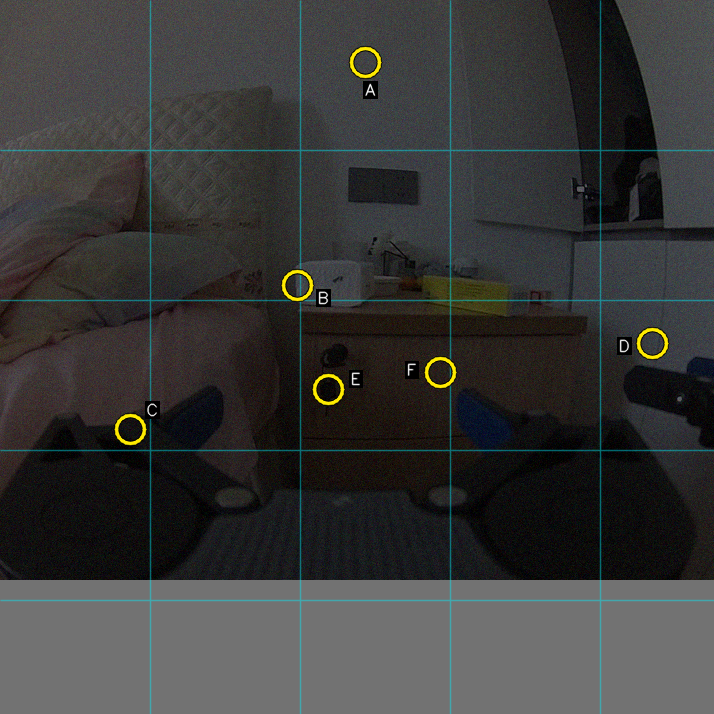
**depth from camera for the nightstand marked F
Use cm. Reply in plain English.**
I'd say 43.3 cm.

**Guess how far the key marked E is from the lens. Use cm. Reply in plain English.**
Its depth is about 40.5 cm.

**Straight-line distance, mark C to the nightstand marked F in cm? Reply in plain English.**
Somewhere around 39.9 cm.

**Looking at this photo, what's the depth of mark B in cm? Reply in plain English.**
Around 46.7 cm.

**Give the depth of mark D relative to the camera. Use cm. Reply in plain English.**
Roughly 56.6 cm from the viewpoint.

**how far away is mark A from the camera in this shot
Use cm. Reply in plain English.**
That's 81.0 cm.

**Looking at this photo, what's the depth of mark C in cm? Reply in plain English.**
Depth: 7.5 cm.

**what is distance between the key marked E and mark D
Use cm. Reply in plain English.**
Roughly 67.6 cm in a straight line.

